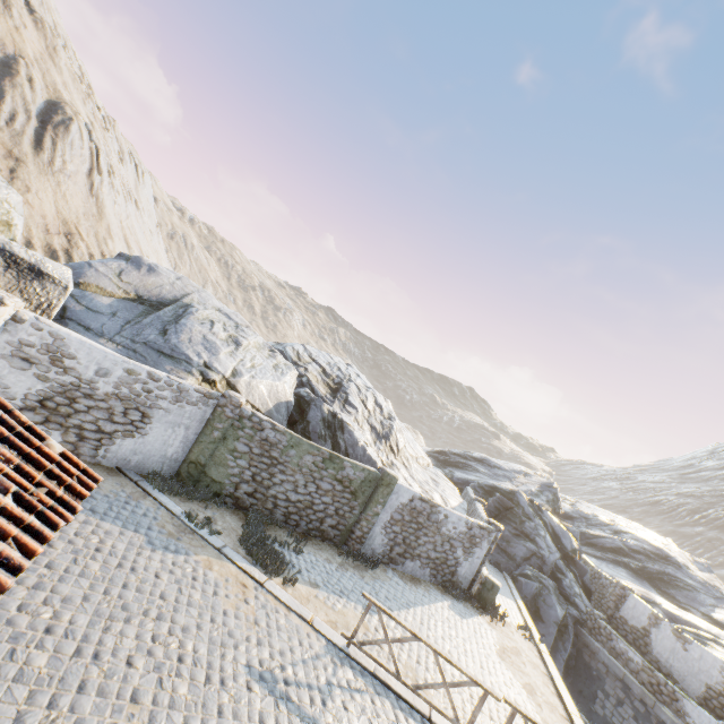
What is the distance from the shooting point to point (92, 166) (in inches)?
1214

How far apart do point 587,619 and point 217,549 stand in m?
21.5

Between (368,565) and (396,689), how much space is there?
5.18m

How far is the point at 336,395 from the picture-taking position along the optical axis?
20875 millimetres

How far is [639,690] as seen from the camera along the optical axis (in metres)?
16.2

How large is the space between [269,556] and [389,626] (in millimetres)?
3934

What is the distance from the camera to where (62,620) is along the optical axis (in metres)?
5.59

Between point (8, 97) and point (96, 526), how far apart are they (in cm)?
3404

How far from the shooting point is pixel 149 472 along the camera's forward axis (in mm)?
10805

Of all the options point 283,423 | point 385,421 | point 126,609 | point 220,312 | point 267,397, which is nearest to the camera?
point 126,609

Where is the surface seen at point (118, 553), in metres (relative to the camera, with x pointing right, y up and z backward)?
(-5.00, -3.93, -7.42)

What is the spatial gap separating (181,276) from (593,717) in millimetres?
28485

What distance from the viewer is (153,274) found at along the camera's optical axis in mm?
15633

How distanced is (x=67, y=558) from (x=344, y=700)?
588cm

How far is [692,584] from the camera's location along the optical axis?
2723 cm

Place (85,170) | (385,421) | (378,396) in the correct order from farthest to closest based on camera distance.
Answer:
(85,170), (378,396), (385,421)

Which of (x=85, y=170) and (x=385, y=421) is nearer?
(x=385, y=421)

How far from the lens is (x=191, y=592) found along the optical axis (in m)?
7.50

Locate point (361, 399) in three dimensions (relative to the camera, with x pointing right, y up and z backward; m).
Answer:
(-0.04, -2.42, -23.14)

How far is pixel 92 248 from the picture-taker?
90.5ft

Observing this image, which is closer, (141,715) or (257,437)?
(141,715)

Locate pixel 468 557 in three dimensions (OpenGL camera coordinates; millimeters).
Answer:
(4464, -8149, -15117)

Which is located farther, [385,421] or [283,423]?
[385,421]
